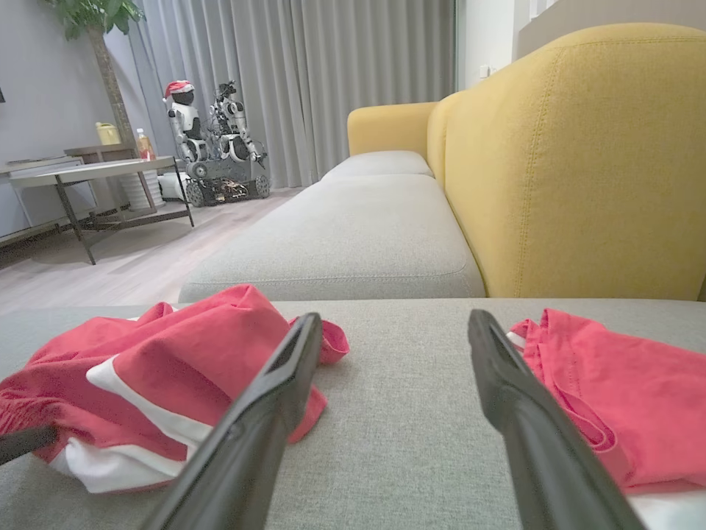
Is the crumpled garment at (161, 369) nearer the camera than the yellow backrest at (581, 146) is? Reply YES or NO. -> YES
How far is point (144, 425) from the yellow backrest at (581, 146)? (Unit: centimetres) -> 53.6 cm
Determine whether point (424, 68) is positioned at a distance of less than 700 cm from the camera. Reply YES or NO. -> YES
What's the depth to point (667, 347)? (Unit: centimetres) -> 20.8 cm
